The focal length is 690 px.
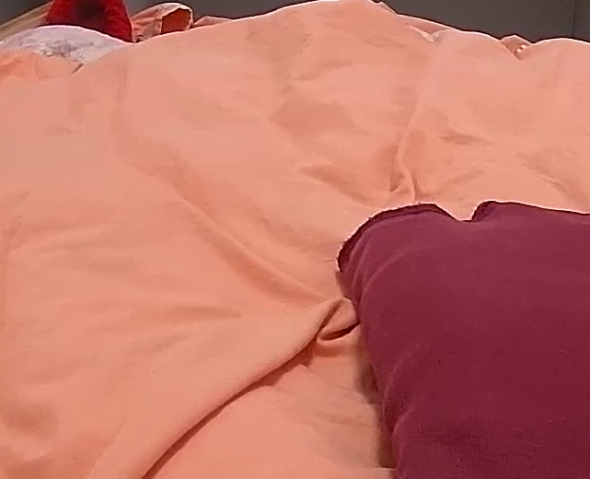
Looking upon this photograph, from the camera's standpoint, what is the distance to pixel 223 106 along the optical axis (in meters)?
0.576

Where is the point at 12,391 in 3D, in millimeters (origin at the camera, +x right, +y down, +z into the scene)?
(-117, 58, 263)

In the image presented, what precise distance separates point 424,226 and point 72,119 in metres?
0.344

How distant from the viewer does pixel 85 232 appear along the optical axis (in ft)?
1.236

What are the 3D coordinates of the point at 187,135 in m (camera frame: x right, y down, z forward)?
(-0.084, -0.081, 0.528)

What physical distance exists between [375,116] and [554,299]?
303 millimetres

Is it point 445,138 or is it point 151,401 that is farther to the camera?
point 445,138

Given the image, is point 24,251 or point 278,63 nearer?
point 24,251

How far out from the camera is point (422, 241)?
13.33 inches

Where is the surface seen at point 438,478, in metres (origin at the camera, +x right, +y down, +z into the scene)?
(0.042, 0.070, 0.192)

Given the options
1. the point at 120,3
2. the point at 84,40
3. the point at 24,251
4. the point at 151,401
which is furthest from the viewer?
the point at 120,3

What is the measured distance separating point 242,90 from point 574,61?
350 mm

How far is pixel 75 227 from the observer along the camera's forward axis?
0.382 meters

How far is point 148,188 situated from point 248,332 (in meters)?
0.155

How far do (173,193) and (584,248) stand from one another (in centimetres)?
25.2

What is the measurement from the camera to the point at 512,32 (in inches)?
85.69

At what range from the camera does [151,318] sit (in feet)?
1.020

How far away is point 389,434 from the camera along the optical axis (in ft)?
0.769

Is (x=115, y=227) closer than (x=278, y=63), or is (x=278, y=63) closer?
(x=115, y=227)

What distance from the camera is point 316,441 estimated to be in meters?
0.231

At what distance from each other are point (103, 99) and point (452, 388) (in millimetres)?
497

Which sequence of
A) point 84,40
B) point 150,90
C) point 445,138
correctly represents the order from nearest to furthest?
point 445,138
point 150,90
point 84,40

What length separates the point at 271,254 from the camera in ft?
1.325
